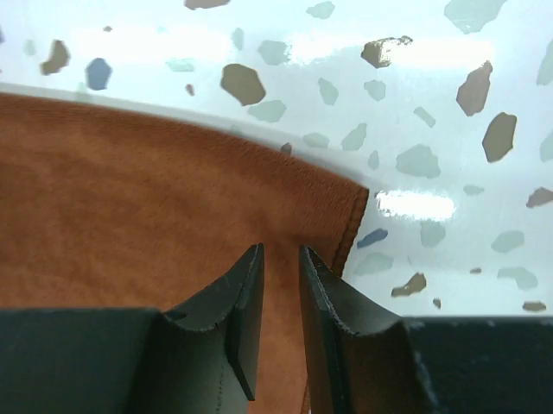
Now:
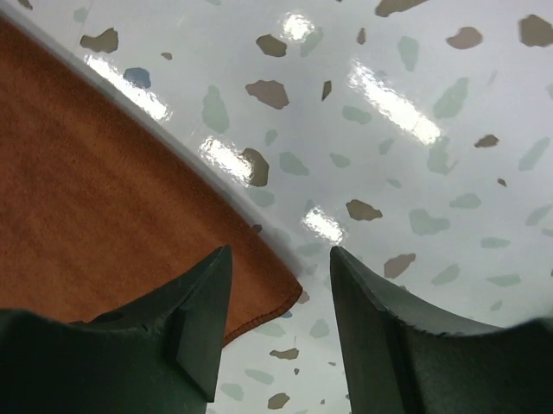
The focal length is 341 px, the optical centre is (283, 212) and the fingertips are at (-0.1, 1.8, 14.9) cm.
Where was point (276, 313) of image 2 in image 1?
[350, 232]
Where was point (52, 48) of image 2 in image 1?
[27, 94]
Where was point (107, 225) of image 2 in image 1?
[150, 232]
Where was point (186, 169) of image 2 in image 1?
[174, 123]
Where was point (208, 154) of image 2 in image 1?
[194, 100]
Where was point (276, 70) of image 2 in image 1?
out of view
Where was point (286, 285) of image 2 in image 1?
[344, 190]
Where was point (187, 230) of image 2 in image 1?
[216, 192]
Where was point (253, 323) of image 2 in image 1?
[337, 264]
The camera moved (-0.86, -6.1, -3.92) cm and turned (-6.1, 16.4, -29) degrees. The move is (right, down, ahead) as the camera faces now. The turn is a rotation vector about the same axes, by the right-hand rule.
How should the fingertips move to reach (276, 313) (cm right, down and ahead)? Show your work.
Same point in image 1: (350, 232)
Lens distortion: small
Corrected for the turn = (350, 232) rotated by (6.1, -16.4, 29) degrees = (247, 202)
Disparity in y = 202 - 313 = -111 px
Pixels from centre = 202 - 212 = -10 px
Depth = (focal length * move down - pixels from centre * move ahead) / disparity = (341 * (-6.1) - (-10) * (-3.92)) / (-111) = (-2080.1 - 39.2) / (-111) = -2119.3 / (-111) = 19.1 cm
Right of the camera = (x - centre x) * depth / focal length = (276 - 283) * 19.1 / 341 = -0.4 cm
Down from the camera = (y - centre y) * depth / focal length = (313 - 212) * 19.1 / 341 = 5.7 cm
Offset = (right, down, depth) - fingertips = (-0.4, 5.7, 19.1) - (-0.1, 1.8, 14.9) = (-0.3, 3.9, 4.2) cm
Between the fingers? no
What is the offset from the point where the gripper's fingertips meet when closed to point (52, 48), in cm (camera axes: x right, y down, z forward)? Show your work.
Same point in image 1: (27, 94)
Lens distortion: small
Corrected for the turn = (27, 94) rotated by (6.1, -16.4, 29) degrees = (-48, -175)
Disparity in y = -175 - 48 = -223 px
Pixels from centre = -175 - 212 = -387 px
Depth = (focal length * move down - pixels from centre * move ahead) / disparity = (341 * (-6.1) - (-387) * (-3.92)) / (-223) = (-2080.1 - 1517.04) / (-223) = -3597.14 / (-223) = 16.1 cm
Right of the camera ~ -11.1 cm
Down from the camera ~ -7.9 cm
Offset = (right, down, depth) - fingertips = (-11.1, -7.9, 16.1) - (-0.1, 1.8, 14.9) = (-11.0, -9.7, 1.2) cm
Between the fingers? no
